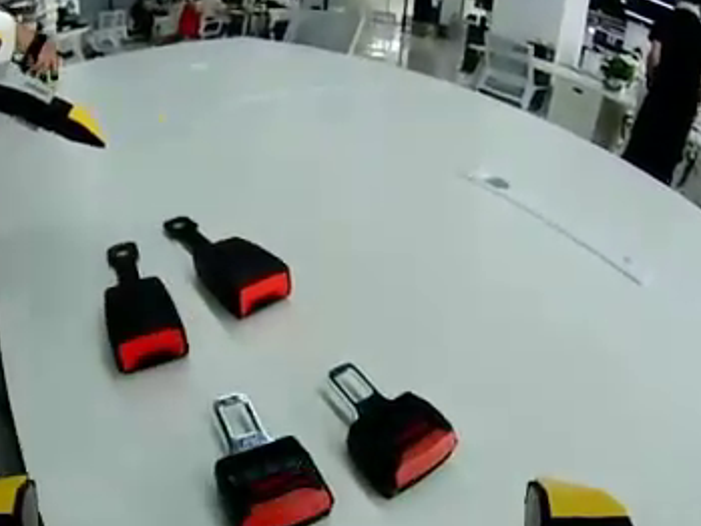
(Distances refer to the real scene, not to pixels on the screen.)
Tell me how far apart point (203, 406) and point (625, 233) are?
660 millimetres

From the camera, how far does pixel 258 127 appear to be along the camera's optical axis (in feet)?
2.16

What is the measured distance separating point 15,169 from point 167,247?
382mm

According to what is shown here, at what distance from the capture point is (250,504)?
17.2 cm

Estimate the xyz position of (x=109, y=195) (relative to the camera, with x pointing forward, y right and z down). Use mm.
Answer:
(438, -277, -86)

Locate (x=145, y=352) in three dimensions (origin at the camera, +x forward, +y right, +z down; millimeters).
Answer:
(243, -129, 56)

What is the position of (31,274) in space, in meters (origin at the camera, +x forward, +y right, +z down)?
(0.305, -0.284, 0.003)

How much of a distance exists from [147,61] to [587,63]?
4.28 metres

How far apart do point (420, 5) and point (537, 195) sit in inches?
199.45

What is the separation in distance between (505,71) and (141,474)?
365.1 cm

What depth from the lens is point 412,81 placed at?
42.38 inches

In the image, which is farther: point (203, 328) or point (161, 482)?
point (203, 328)

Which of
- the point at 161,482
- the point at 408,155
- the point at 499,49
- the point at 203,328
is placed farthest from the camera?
the point at 499,49

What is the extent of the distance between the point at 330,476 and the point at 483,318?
0.648 ft

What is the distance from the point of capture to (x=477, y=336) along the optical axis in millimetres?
329

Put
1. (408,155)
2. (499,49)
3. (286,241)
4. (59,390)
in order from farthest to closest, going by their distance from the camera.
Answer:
(499,49), (408,155), (286,241), (59,390)

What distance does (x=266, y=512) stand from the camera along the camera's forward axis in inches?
6.82

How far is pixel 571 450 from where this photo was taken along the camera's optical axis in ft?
0.81

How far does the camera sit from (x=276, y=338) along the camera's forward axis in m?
0.29

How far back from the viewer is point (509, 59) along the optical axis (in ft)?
10.06

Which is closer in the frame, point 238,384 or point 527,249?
point 238,384

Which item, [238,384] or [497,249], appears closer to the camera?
[238,384]

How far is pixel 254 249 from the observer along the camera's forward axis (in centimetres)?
32.6
